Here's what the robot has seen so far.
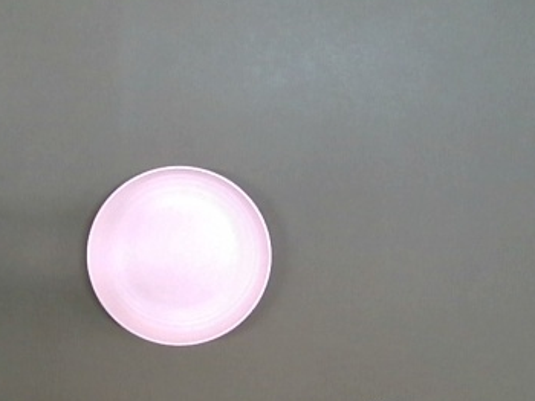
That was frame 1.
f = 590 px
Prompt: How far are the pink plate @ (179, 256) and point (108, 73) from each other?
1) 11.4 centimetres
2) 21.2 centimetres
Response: 2)

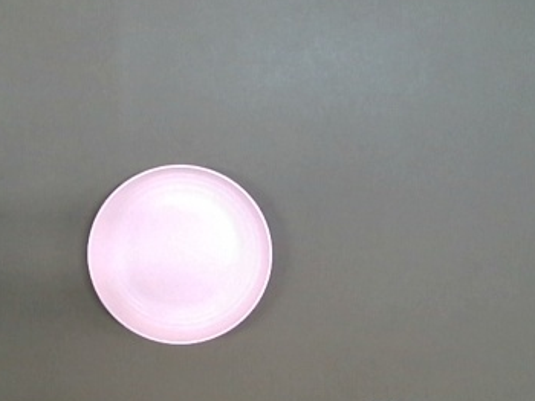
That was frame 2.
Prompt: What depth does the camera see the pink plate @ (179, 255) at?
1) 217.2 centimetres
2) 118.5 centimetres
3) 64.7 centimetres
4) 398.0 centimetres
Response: 3)

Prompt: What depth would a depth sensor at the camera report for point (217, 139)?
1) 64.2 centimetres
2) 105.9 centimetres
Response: 1)

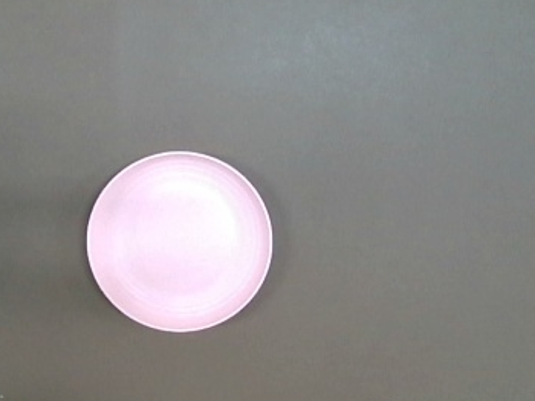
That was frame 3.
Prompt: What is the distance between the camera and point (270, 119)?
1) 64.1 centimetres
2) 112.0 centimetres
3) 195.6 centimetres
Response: 1)

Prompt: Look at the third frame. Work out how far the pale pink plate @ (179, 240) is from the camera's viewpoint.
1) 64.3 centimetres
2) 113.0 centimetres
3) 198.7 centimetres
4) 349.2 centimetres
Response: 1)

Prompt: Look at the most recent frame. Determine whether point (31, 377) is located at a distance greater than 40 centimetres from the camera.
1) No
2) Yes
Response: 2)

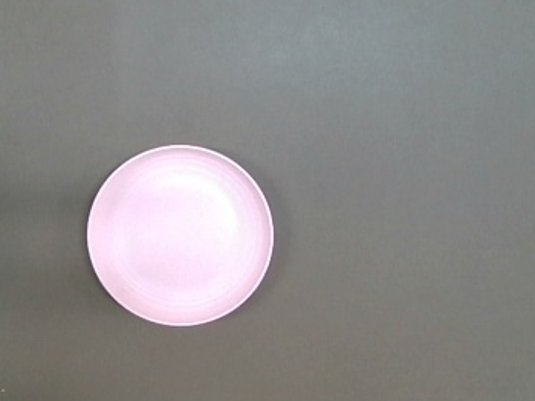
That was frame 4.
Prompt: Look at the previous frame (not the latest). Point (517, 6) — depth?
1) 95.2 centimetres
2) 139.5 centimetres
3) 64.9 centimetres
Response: 3)

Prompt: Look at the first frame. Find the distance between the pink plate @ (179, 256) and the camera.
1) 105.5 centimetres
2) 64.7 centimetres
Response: 2)

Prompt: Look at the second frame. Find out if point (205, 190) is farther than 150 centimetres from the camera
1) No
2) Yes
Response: 1)

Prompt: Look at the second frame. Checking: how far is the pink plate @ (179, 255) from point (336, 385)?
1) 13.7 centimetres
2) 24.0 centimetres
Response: 2)

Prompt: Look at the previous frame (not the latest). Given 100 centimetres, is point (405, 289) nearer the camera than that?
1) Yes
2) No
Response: 1)

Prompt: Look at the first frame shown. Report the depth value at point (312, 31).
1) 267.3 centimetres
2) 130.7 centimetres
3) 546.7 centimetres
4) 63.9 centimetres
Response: 4)

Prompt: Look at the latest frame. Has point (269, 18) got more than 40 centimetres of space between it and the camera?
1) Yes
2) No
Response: 1)

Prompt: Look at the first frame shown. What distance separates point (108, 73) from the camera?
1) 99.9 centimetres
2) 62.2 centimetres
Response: 2)

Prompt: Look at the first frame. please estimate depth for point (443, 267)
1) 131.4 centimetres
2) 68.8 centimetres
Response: 2)

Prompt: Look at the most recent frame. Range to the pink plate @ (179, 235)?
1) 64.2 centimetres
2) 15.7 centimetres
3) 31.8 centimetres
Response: 1)

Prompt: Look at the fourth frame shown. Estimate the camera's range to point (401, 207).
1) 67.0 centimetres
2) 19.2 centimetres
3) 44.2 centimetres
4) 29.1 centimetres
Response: 1)

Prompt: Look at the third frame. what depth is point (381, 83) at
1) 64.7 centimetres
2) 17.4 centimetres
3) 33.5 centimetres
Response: 1)

